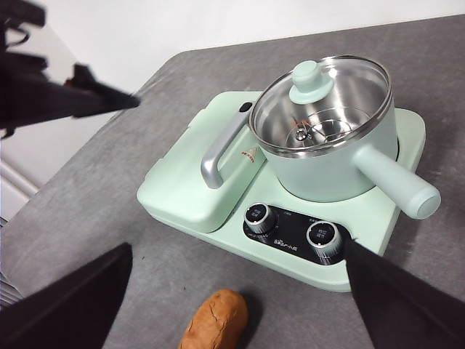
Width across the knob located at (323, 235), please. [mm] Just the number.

32

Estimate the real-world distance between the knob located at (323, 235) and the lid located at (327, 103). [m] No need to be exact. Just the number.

0.15

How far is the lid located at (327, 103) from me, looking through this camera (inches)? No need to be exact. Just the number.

15

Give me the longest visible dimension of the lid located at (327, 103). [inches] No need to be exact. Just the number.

6

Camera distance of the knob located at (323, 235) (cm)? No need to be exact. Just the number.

34

